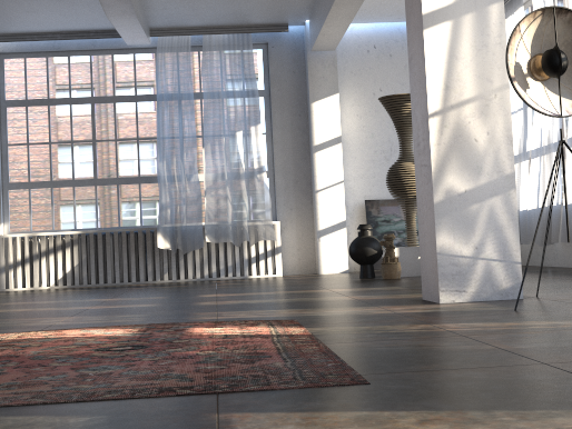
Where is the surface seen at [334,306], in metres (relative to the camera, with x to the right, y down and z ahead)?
(0.35, 0.66, 7.09)

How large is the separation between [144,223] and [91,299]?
17.0 feet

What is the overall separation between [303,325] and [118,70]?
35.4ft

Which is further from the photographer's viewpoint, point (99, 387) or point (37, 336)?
point (37, 336)

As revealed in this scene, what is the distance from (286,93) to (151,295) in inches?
234

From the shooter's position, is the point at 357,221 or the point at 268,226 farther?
the point at 357,221

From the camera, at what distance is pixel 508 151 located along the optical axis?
6.86 meters

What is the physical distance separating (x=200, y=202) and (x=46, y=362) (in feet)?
35.9

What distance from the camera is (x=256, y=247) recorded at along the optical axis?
50.2ft

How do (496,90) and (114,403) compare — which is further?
(496,90)

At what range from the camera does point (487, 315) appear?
5.56 meters

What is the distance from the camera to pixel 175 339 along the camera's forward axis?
487 cm

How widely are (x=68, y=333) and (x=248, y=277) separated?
988 centimetres

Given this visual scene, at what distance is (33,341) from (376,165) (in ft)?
36.7

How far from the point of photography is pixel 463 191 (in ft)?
22.4

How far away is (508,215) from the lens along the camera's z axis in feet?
22.5

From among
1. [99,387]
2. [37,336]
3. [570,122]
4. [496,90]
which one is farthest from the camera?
[570,122]

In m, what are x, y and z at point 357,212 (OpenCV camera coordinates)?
(1.15, -0.03, 15.76)

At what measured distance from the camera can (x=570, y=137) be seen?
11736mm

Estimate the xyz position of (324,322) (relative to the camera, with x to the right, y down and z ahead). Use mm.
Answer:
(218, 614, 5603)

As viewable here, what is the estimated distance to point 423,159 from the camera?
23.2ft

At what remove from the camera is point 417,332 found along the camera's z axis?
4.70 meters

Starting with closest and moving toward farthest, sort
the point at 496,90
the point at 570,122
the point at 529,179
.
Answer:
the point at 496,90
the point at 570,122
the point at 529,179
